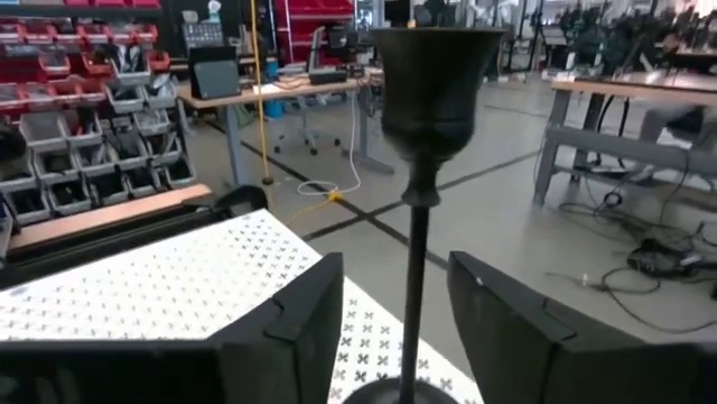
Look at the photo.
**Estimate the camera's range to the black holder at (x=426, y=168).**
3.6 in

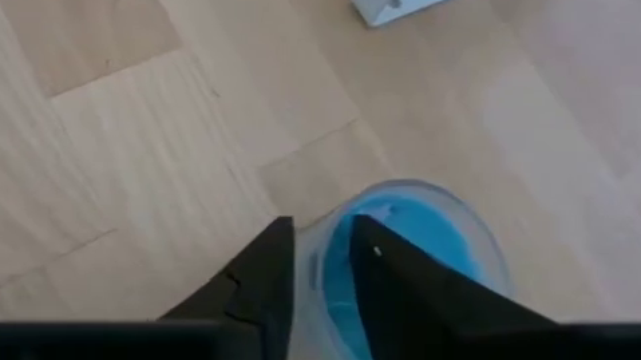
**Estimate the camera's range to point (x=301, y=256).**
5.7 in

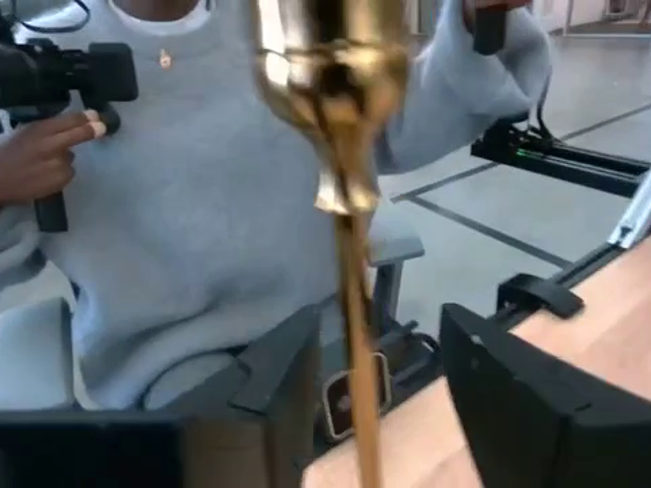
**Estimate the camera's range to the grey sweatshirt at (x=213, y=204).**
16.1 in

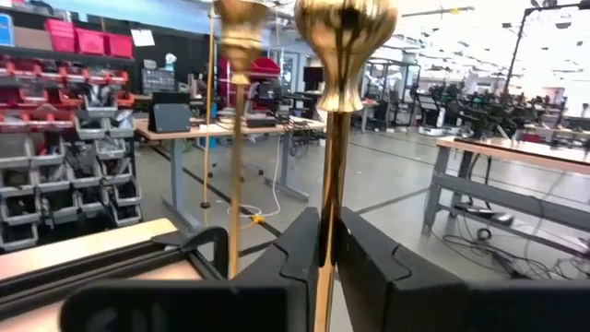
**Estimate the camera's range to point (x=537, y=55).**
147.2 in

